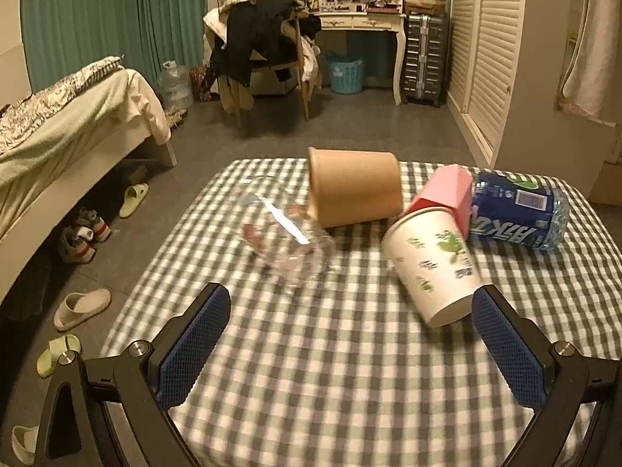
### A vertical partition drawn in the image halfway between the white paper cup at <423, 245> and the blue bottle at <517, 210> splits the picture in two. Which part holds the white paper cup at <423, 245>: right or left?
Left

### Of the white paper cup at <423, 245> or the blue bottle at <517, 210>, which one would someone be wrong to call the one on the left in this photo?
The blue bottle

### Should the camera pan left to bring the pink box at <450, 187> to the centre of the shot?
No

